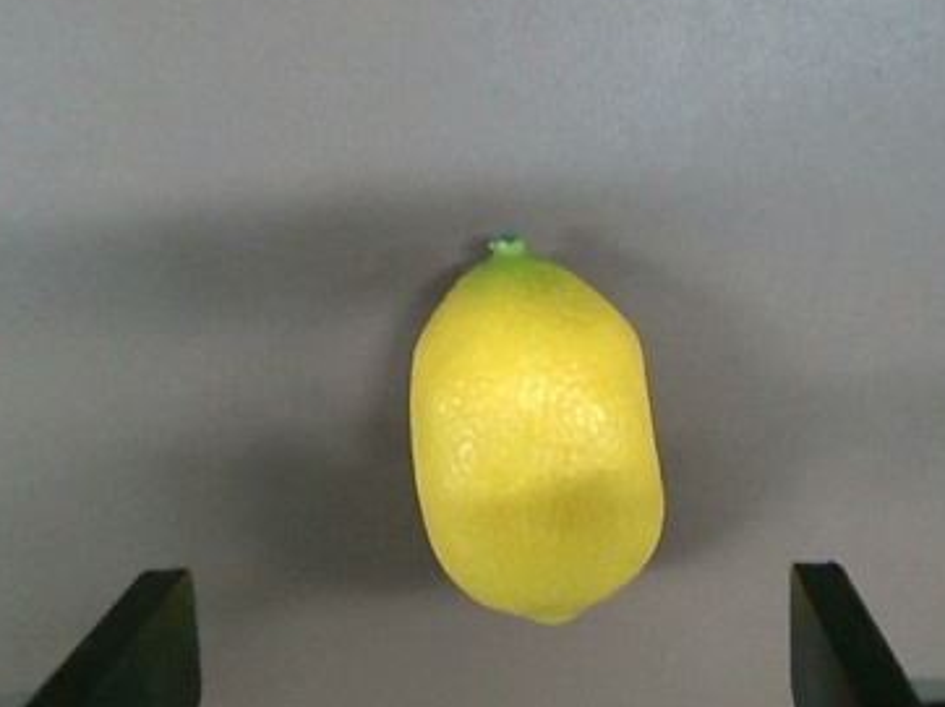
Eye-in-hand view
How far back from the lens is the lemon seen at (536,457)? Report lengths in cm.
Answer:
Looks like 21.3 centimeters.
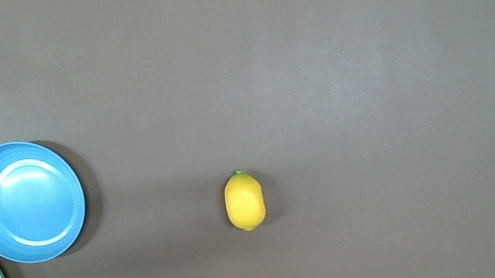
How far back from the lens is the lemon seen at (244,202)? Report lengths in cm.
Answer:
Looks like 54.4 centimeters.
